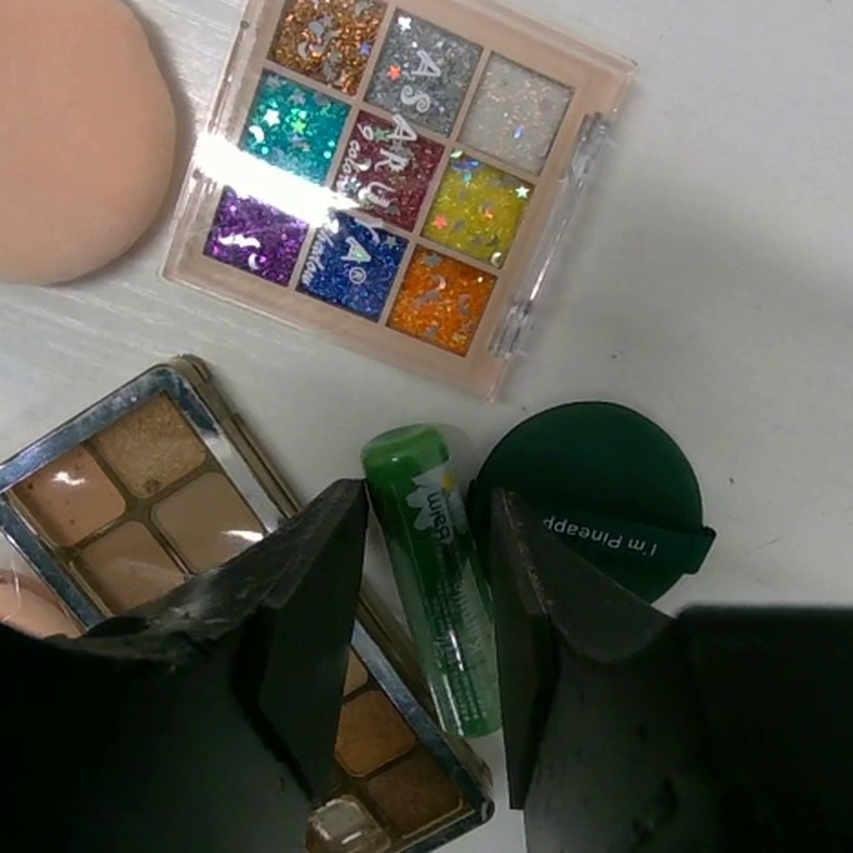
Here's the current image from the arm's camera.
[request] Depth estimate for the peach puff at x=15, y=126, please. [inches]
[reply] 5.2 inches
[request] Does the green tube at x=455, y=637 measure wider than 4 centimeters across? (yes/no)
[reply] no
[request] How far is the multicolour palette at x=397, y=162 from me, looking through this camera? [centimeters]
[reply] 13.3 centimeters
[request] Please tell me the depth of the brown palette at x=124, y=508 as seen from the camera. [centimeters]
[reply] 15.1 centimeters
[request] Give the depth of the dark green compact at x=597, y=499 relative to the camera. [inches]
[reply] 6.0 inches
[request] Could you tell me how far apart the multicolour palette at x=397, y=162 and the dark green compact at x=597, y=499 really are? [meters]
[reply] 0.080 meters
